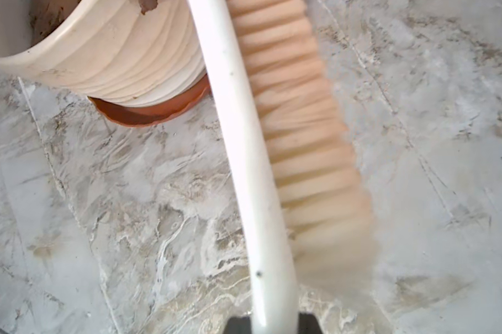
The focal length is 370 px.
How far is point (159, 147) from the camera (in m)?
0.416
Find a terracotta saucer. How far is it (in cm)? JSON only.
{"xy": [146, 116], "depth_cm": 40.9}
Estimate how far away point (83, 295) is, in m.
0.420
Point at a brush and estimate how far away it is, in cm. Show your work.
Pixel: (305, 210)
Opposite edges: (238, 207), (363, 189)
Span in pixels = sqrt((363 - 238)**2 + (207 - 189)**2) = 126 px
True span ~ 3.2 cm
Distance = focal length * true span / span in pixels = 370 * 3.2 / 126 = 9.4 cm
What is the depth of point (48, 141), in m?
0.486
